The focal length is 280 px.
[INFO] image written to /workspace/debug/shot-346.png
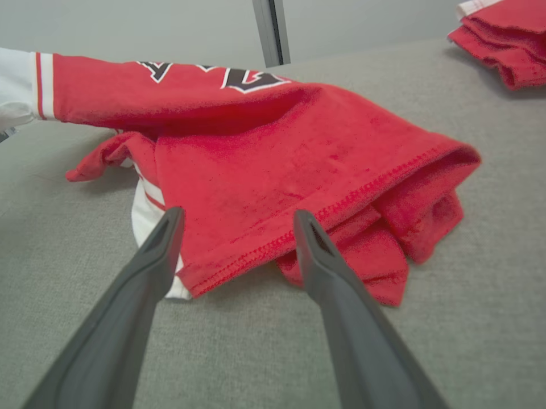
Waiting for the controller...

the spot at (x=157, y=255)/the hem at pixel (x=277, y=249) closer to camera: spot at (x=157, y=255)
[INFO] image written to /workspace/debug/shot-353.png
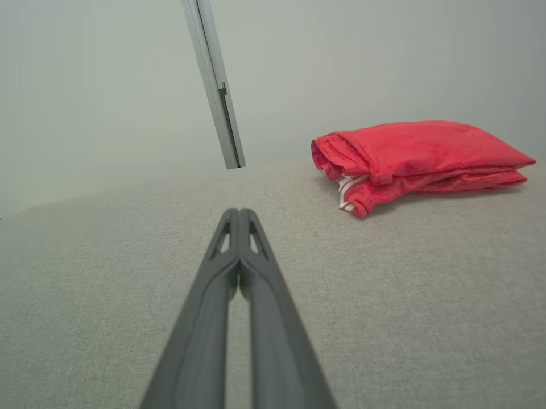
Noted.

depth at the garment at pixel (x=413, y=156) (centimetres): 32
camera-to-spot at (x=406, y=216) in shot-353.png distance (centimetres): 32
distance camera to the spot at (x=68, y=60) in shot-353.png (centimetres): 73
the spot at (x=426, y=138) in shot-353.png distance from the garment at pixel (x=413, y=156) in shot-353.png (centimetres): 5
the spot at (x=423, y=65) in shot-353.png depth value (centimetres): 76
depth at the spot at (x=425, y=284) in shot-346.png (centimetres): 14
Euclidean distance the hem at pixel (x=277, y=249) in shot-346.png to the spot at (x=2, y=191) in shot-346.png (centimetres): 36
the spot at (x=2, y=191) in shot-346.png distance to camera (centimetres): 29
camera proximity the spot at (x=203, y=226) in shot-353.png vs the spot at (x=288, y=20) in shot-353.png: spot at (x=203, y=226) in shot-353.png
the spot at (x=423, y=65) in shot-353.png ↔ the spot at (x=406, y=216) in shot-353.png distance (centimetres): 62
